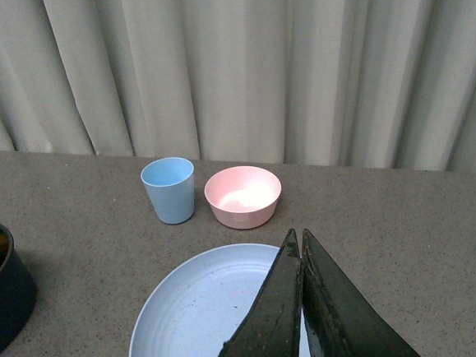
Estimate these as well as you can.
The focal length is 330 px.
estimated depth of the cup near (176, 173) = 53cm.
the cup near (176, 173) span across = 7cm.
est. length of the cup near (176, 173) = 10cm.
